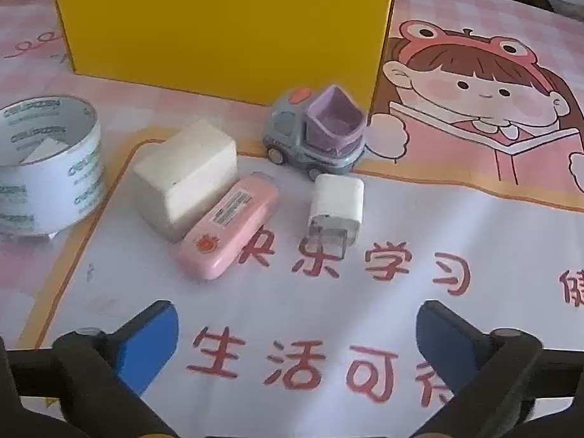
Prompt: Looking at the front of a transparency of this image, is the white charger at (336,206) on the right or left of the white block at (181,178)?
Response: Right

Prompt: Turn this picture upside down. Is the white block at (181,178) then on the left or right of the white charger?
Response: Right

